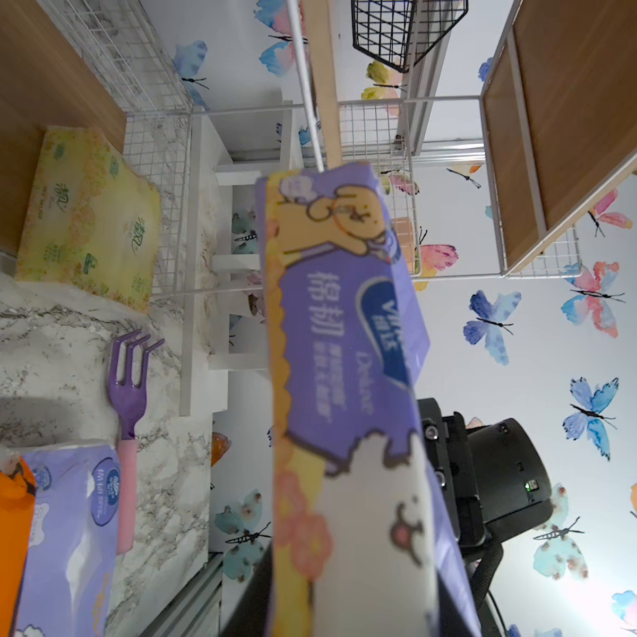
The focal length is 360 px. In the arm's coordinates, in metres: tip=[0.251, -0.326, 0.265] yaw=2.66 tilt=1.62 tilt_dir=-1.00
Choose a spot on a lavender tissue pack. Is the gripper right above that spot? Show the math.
Lavender tissue pack: at (342, 332)
Spot straight below the gripper: left of the picture
Error right in the picture ≈ -0.025 m (measured in the arm's xy plane; from this camera angle, the point appears right of the landing spot)
Error up in the picture ≈ -0.051 m
Picture right, in the arm's axes = (cos(yaw), sin(yaw)) = (cos(2.66), sin(2.66)) = (-0.886, 0.463)
Picture up, in the arm's axes = (-sin(yaw), cos(yaw)) = (-0.463, -0.886)
Move = error right * picture right + error up * picture up = -0.025 * (-0.886, 0.463) + (-0.051) * (-0.463, -0.886) = (0.046, 0.034) m
Target = tip + move = (0.251, -0.326) + (0.046, 0.034) = (0.297, -0.292) m
Length of the move = sqrt(0.046^2 + 0.034^2) = 0.057 m
Lined up (within 0.02 m)? 0.057 >= 0.02, so no
